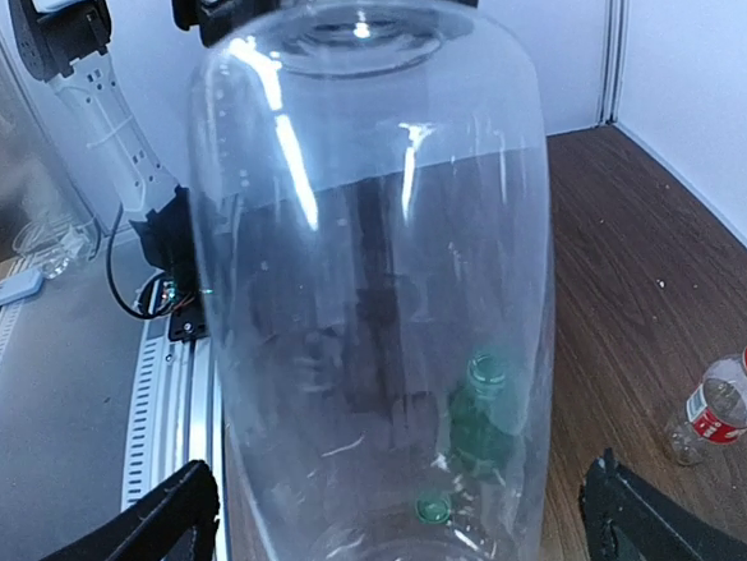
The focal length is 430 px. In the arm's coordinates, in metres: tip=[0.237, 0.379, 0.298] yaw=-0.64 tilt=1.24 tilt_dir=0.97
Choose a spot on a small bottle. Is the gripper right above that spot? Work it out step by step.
Small bottle: pixel (729, 398)
Where the gripper would land: below the image
Gap right in the image ~ 0.225 m
Gap up in the image ~ 0.076 m
Image right, in the arm's axes = (cos(yaw), sin(yaw)) = (cos(-0.64), sin(-0.64)) = (0.802, -0.597)
Image up, in the arm's axes = (-sin(yaw), cos(yaw)) = (0.597, 0.802)
Move = gap right * image right + gap up * image up = 0.225 * (0.802, -0.597) + 0.076 * (0.597, 0.802) = (0.226, -0.073) m
Target = tip + move = (0.237, 0.379) + (0.226, -0.073) = (0.463, 0.306) m
Length of the move = sqrt(0.226**2 + (-0.073)**2) = 0.237 m
Lined up (within 0.02 m)? 0.237 >= 0.02, so no
